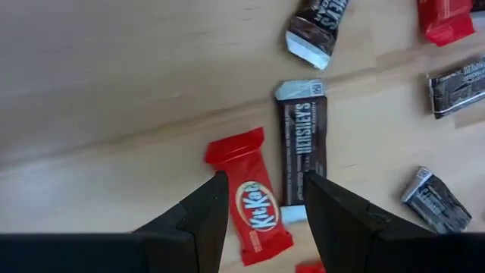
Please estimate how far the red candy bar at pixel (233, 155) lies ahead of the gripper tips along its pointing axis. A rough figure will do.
3 cm.
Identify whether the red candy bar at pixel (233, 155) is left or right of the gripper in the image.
Left.
